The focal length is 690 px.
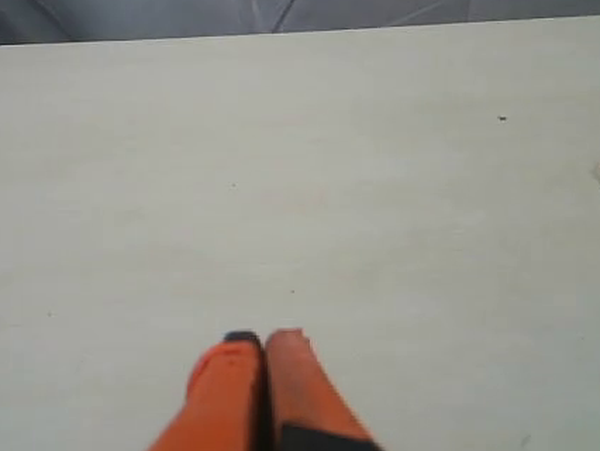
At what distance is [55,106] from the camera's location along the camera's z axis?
0.539 metres

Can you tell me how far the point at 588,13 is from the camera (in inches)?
33.89

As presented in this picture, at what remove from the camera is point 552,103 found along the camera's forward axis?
56.6 cm

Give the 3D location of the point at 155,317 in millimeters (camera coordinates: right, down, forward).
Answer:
(-75, 48, 359)

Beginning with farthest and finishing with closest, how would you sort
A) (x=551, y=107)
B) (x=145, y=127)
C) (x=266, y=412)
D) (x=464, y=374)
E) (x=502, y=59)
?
(x=502, y=59) → (x=551, y=107) → (x=145, y=127) → (x=464, y=374) → (x=266, y=412)

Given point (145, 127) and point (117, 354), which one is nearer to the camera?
point (117, 354)

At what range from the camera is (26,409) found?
31.2 cm

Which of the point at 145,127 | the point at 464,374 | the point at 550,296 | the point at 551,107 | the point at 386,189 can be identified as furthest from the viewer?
the point at 551,107

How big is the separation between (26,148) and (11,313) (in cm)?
17.1

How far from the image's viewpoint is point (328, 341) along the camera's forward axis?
1.151 feet

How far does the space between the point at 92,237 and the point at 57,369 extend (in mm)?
101

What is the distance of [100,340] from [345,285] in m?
0.133

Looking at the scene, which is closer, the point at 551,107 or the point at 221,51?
the point at 551,107

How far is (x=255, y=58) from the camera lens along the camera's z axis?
62.2 centimetres

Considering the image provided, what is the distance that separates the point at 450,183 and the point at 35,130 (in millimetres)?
303

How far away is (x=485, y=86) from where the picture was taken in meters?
0.587

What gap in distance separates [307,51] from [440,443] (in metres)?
0.422

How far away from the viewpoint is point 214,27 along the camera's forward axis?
80.5 centimetres

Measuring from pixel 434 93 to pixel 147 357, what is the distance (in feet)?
1.137

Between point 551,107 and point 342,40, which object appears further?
point 342,40

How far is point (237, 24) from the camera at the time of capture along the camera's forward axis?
806 mm

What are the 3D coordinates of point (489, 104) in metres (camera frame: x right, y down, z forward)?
(0.151, -0.096, 0.561)

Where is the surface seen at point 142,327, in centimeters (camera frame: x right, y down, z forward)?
(-8.0, 5.2, 35.3)
